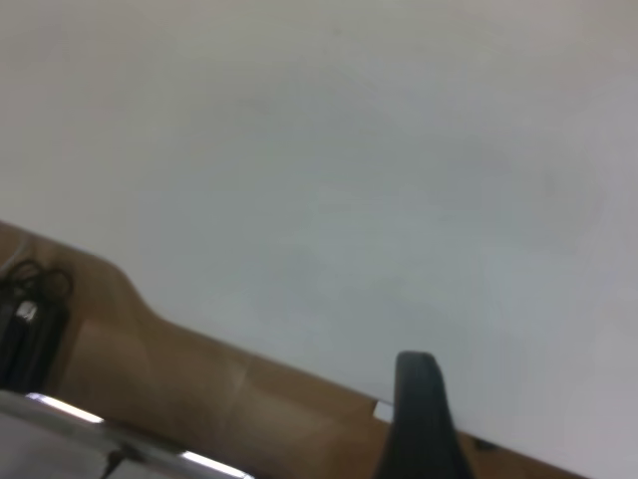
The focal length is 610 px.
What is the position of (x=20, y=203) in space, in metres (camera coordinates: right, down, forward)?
(-0.213, -0.026, 0.438)

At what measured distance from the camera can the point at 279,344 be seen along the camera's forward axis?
1.358ft

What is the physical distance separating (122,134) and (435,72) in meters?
0.24

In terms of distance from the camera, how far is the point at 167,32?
475mm

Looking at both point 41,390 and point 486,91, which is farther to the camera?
point 41,390

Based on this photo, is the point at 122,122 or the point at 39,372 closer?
the point at 122,122

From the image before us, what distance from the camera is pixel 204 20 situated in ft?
1.57

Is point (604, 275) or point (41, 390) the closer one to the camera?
point (604, 275)

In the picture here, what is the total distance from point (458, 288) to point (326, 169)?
0.13m

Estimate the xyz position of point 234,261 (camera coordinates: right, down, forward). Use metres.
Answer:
(-0.060, 0.016, 0.429)

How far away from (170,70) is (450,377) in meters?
0.30

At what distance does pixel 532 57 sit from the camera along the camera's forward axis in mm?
474

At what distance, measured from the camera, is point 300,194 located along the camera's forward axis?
1.454ft

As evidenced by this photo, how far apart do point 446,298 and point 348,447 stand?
930 millimetres

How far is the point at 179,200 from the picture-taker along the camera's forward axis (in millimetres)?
440

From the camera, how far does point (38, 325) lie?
1327 mm

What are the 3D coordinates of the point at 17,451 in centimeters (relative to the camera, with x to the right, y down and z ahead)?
(-31.6, 22.2, 64.0)

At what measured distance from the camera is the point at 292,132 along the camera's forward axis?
0.46 meters

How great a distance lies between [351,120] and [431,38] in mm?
93

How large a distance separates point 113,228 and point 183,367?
36.67 inches

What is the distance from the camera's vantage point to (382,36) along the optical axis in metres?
0.48
